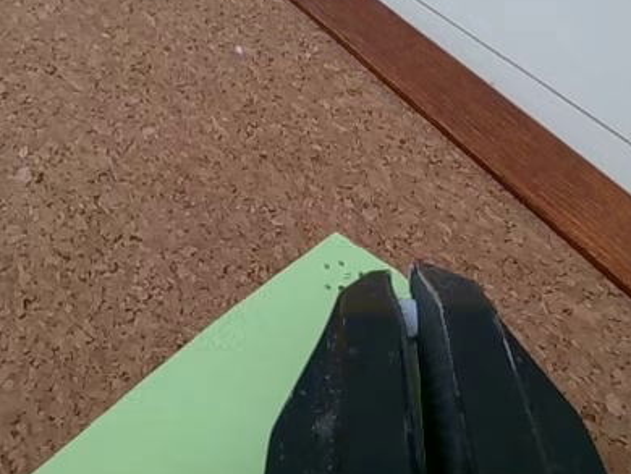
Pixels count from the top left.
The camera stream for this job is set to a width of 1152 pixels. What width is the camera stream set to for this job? 1152 pixels
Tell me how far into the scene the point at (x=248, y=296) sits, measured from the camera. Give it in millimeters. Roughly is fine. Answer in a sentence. Relative to the camera, the point at (x=248, y=296) sits at a depth of 115mm.
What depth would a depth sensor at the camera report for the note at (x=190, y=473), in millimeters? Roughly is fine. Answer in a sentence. Along the camera's viewing axis, the note at (x=190, y=473) is 97mm out.
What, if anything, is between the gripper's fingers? A small, pale object is between the fingertips, at the edge of the green paper.
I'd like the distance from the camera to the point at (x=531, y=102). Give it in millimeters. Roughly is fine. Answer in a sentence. From the viewpoint of this photo, the point at (x=531, y=102) is 160mm away.
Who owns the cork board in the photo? The photo can't show who owns it, so I can't tell.
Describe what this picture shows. A dark gripper reaches over the corner of a light green sheet of paper with small holes in it, on a brown cork surface with a reddish-brown wooden edge and a white surface beyond.
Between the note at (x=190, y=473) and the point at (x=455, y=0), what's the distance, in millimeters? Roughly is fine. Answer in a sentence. From the note at (x=190, y=473) to the point at (x=455, y=0) it is 153mm.
